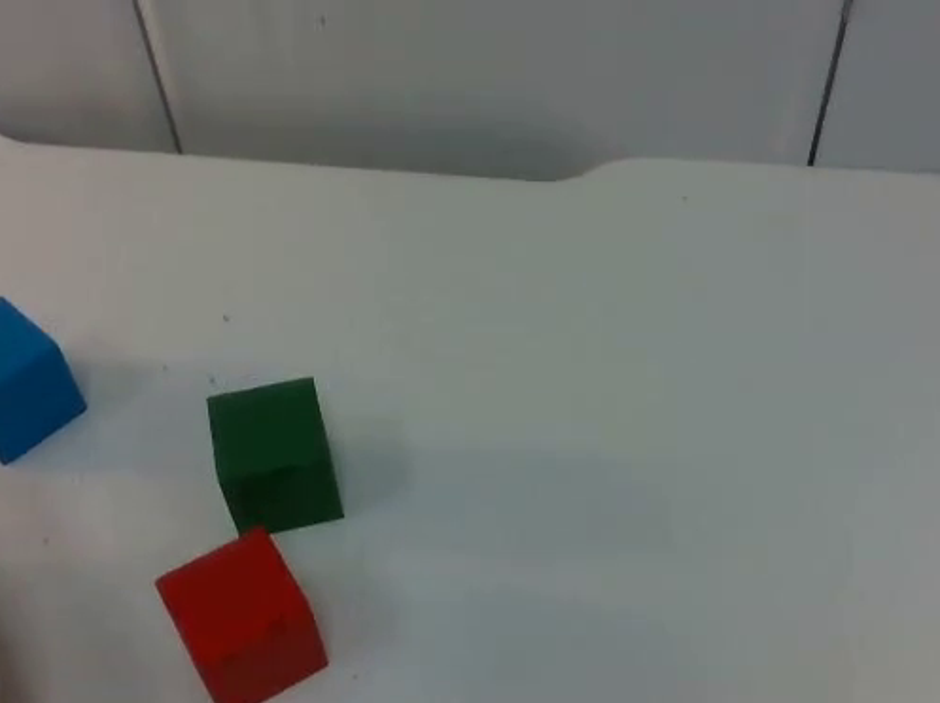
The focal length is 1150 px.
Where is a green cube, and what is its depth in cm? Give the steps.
Pixel: (275, 471)
Endpoints: (258, 388), (287, 529)
Apparent size = sqrt((287 - 258)^2 + (529 - 388)^2) = 144 px
Actual size ≈ 6.7 cm
Depth = focal length * actual size / apparent size = 1150 * 6.7 / 144 = 53.5 cm
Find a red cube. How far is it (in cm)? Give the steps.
Pixel: (237, 605)
Endpoints: (210, 552), (279, 690)
Apparent size = sqrt((279 - 210)^2 + (690 - 552)^2) = 154 px
Actual size ≈ 6.7 cm
Depth = focal length * actual size / apparent size = 1150 * 6.7 / 154 = 50.0 cm
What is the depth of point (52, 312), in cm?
63.6
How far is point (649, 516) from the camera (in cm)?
55.4
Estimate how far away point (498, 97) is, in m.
0.69
